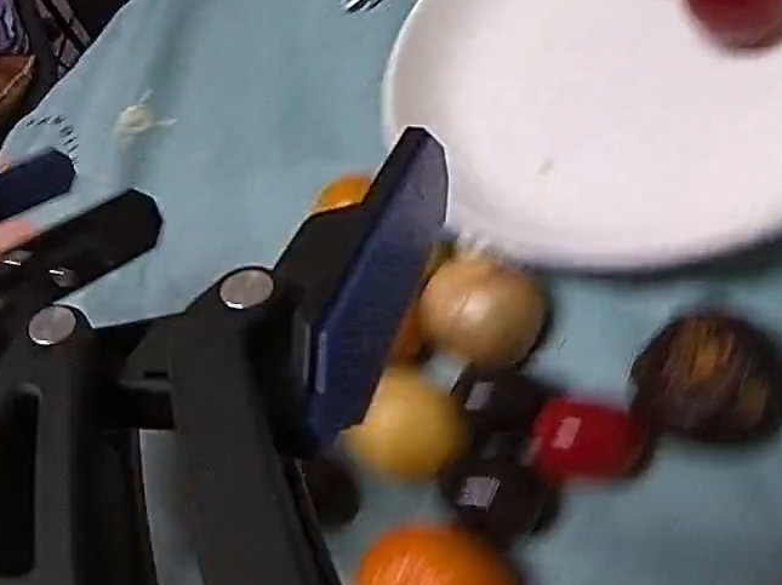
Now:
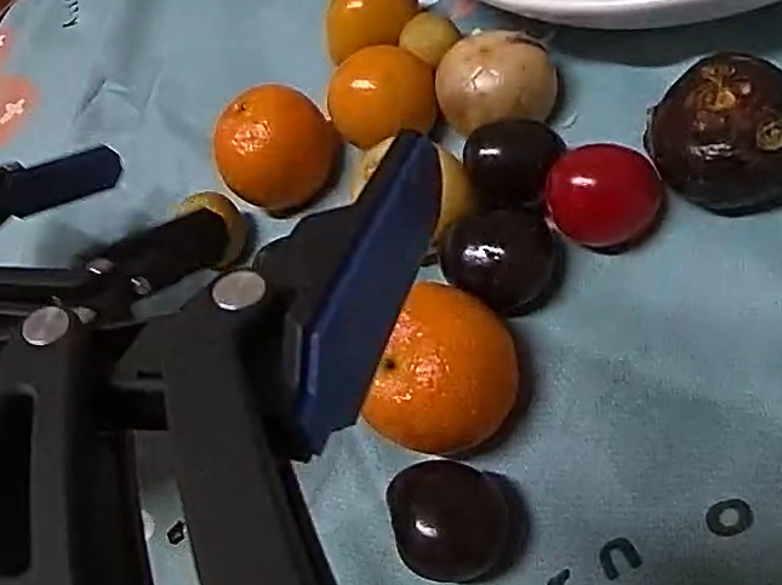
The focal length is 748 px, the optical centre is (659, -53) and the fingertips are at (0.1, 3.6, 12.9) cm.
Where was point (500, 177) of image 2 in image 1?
[490, 416]
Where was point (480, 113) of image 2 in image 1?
[469, 344]
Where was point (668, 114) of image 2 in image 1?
[651, 372]
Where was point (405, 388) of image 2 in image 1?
out of view
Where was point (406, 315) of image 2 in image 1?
[408, 558]
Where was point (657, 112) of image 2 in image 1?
[641, 366]
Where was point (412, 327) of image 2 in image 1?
[416, 562]
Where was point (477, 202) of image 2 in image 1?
[470, 437]
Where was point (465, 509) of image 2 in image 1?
out of view
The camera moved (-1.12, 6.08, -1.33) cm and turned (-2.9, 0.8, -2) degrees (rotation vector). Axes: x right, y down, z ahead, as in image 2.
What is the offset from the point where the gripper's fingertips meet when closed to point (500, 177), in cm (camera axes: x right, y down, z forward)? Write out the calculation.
Same point in image 1: (490, 416)
Lens distortion: too large to triangulate
Depth ≈ 20.0 cm
Right of the camera ≈ -4.5 cm
Down from the camera ≈ 6.5 cm
Offset = (right, down, depth) - fingertips = (-4.5, 6.5, 20.0) - (0.1, 3.6, 12.9) = (-4.6, 2.9, 7.1) cm
Between the fingers? no
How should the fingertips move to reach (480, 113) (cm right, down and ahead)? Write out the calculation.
Same point in image 1: (469, 344)
Lens distortion: too large to triangulate
Depth ≈ 22.6 cm
Right of the camera ≈ -5.6 cm
Down from the camera ≈ 5.2 cm
Offset = (right, down, depth) - fingertips = (-5.6, 5.2, 22.6) - (0.1, 3.6, 12.9) = (-5.7, 1.6, 9.7) cm
Between the fingers? no
